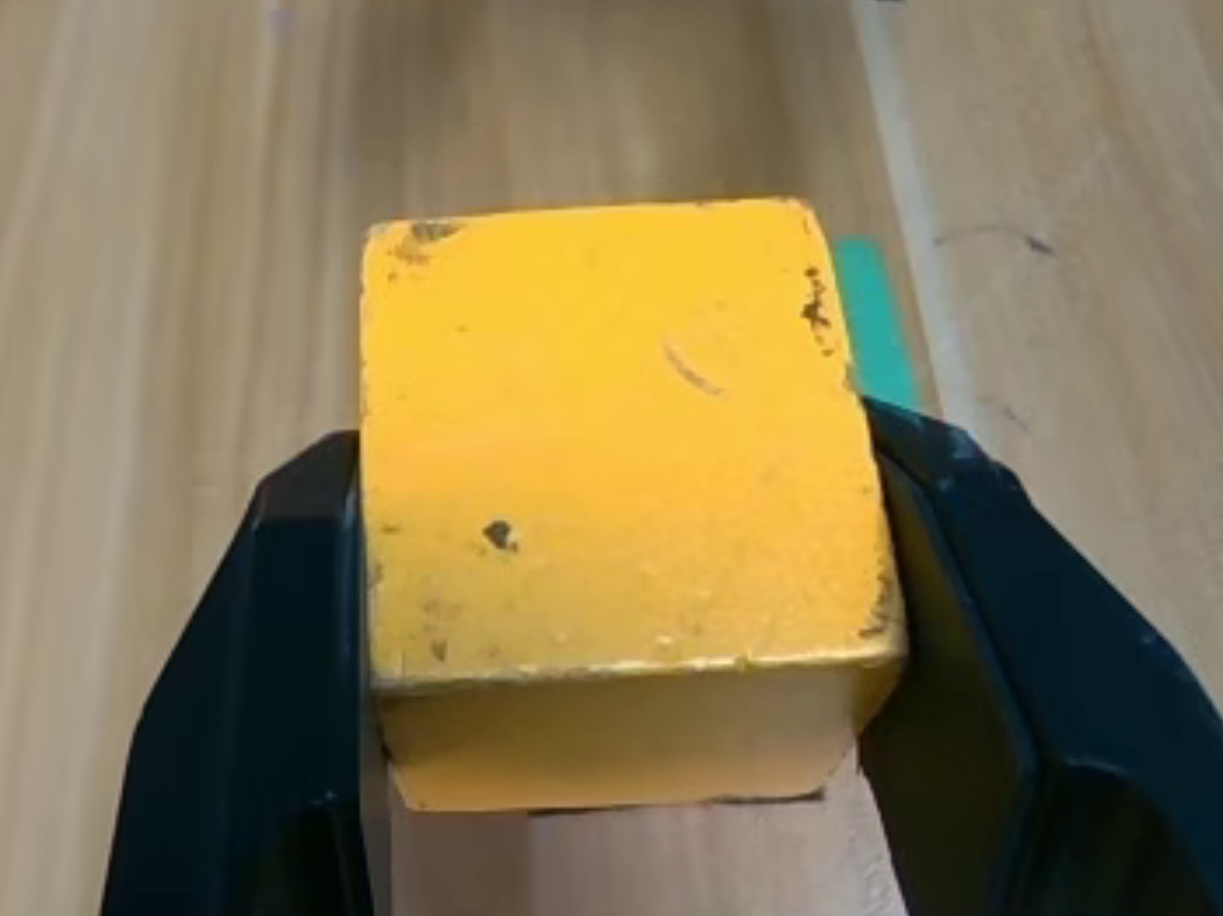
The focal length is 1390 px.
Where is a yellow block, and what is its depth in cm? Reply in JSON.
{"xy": [616, 494], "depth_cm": 10.7}
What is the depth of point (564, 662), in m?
0.101
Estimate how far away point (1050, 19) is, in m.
0.302
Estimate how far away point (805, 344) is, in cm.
11.2
